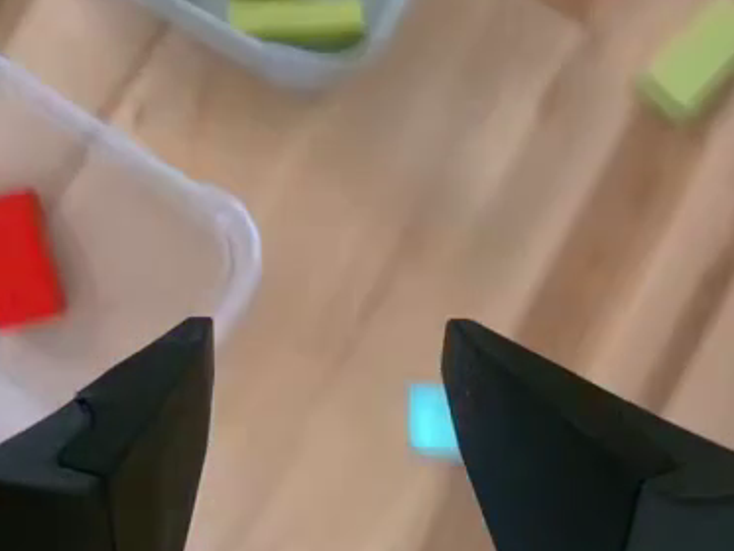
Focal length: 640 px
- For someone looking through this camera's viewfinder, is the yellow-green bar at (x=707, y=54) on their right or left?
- Right.
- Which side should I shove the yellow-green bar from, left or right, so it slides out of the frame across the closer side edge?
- Left.
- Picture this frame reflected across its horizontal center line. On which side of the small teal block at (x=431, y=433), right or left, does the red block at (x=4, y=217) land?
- Left.
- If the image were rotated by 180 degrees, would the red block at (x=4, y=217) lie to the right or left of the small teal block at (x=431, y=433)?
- Right.
